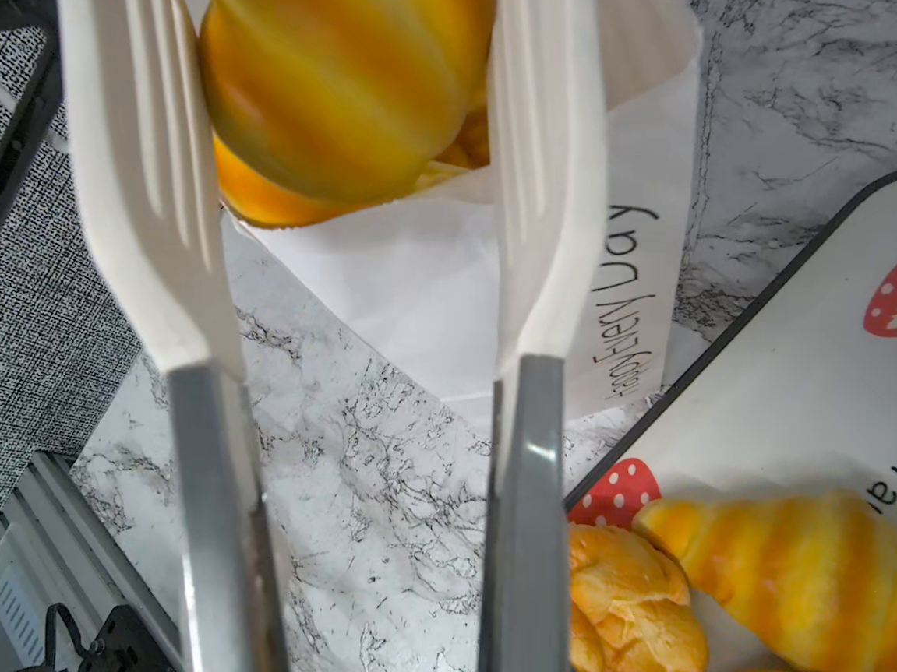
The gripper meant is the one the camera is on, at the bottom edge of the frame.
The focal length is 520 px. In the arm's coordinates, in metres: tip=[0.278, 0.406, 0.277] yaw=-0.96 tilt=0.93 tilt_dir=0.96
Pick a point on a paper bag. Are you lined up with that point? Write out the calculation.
Paper bag: at (432, 287)
Spot straight below the gripper: (576, 615)
Error right in the image ≈ -0.010 m
Error up in the image ≈ 0.092 m
Image right, in the arm's axes = (cos(yaw), sin(yaw)) = (cos(-0.96), sin(-0.96)) = (0.574, -0.819)
Image up, in the arm's axes = (-sin(yaw), cos(yaw)) = (0.819, 0.574)
Move = error right × image right + error up × image up = -0.010 × (0.574, -0.819) + 0.092 × (0.819, 0.574) = (0.070, 0.061) m
New position = tip + move = (0.278, 0.406) + (0.070, 0.061) = (0.348, 0.467) m
Length of the move = √(0.070² + 0.061²) = 0.093 m
Lined up (within 0.02 m)? 0.093 ≥ 0.02, so no
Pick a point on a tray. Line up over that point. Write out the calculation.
Tray: at (882, 408)
Spot straight below the gripper: (576, 615)
Error right in the image ≈ 0.163 m
Error up in the image ≈ 0.097 m
Image right, in the arm's axes = (cos(yaw), sin(yaw)) = (cos(-0.96), sin(-0.96)) = (0.574, -0.819)
Image up, in the arm's axes = (-sin(yaw), cos(yaw)) = (0.819, 0.574)
Move = error right × image right + error up × image up = 0.163 × (0.574, -0.819) + 0.097 × (0.819, 0.574) = (0.173, -0.078) m
New position = tip + move = (0.278, 0.406) + (0.173, -0.078) = (0.451, 0.328) m
Length of the move = √(0.173² + (-0.078)²) = 0.190 m
Lined up already (within 0.02 m)? 0.190 ≥ 0.02, so no
